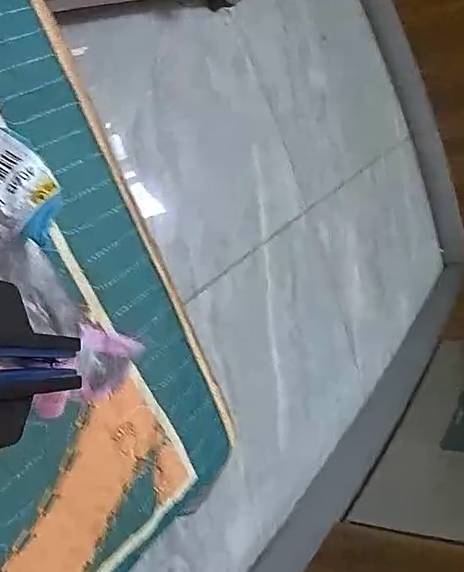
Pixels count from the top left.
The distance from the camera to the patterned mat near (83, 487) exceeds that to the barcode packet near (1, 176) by 4.6 centimetres.
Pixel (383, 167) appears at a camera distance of 126.9 centimetres.
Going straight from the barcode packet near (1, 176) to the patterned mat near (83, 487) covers 18.5 centimetres.
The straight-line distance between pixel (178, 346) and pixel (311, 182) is 69.9 centimetres.
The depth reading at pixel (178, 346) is 34.2 centimetres.
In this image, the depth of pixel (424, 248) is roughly 145.9 centimetres.
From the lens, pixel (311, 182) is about 96.8 centimetres away.
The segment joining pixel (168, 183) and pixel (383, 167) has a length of 78.5 centimetres.
